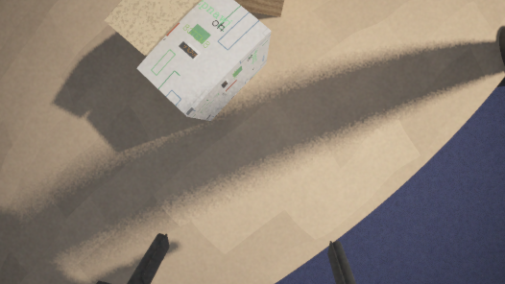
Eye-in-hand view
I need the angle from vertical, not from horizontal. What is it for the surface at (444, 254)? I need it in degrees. Roughly 90°.
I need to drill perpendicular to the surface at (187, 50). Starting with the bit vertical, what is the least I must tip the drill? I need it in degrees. Roughly 0°.
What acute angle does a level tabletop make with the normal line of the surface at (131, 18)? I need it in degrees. Roughly 67°.
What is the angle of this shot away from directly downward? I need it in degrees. Roughly 3°.
